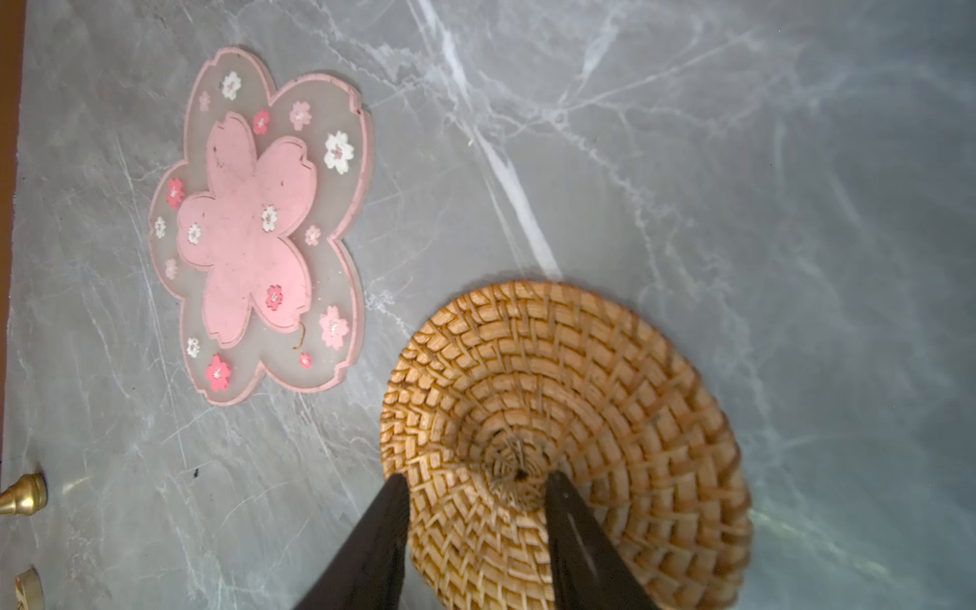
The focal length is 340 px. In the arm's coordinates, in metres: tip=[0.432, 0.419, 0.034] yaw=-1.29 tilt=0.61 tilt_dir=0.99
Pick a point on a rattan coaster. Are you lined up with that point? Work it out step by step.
Rattan coaster: at (607, 380)
Going straight down, the gripper lands at: (494, 474)
Error right in the image ≈ 0.033 m
Error up in the image ≈ 0.031 m
Image right, in the arm's axes = (cos(yaw), sin(yaw)) = (cos(-1.29), sin(-1.29)) = (0.277, -0.961)
Image up, in the arm's axes = (-sin(yaw), cos(yaw)) = (0.961, 0.277)
Move = error right · image right + error up · image up = 0.033 · (0.277, -0.961) + 0.031 · (0.961, 0.277) = (0.039, -0.023) m
Target = tip + move = (0.432, 0.419) + (0.039, -0.023) = (0.471, 0.396) m
Length of the move = √(0.039² + (-0.023)²) = 0.045 m
Lined up (within 0.02 m)? 0.045 ≥ 0.02, so no
